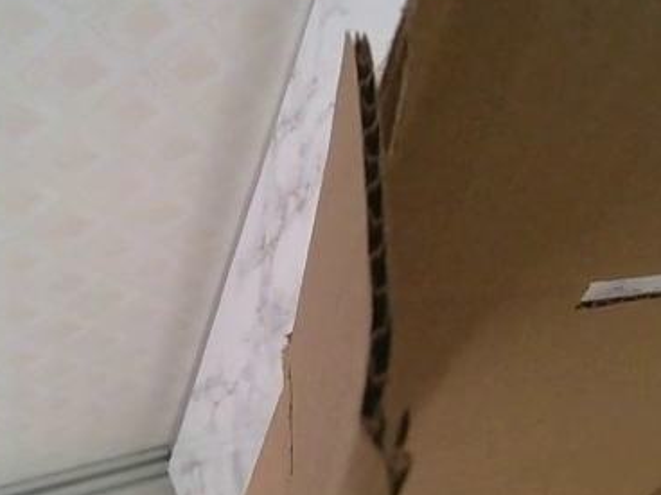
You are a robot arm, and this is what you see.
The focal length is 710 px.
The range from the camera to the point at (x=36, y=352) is 59.0 cm.
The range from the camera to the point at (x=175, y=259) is 58.1 cm.
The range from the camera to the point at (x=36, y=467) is 75.6 cm.
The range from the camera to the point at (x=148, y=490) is 83.7 cm.
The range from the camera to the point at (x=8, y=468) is 72.9 cm.
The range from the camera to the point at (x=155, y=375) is 71.7 cm.
